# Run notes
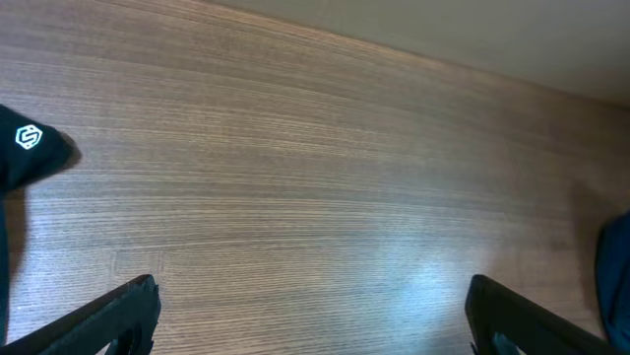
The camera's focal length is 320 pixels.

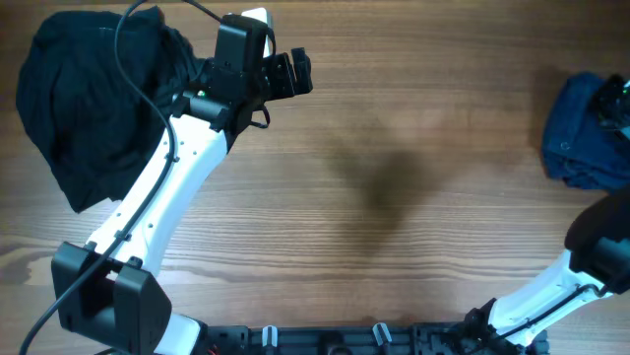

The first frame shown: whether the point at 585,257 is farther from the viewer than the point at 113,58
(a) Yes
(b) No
(a) Yes

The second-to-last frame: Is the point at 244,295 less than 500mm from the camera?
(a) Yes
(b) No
(a) Yes

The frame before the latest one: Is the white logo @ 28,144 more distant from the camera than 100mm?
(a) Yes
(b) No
(a) Yes

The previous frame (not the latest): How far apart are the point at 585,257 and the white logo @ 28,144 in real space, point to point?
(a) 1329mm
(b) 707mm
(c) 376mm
(b) 707mm

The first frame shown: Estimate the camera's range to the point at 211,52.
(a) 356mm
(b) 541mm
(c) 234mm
(a) 356mm

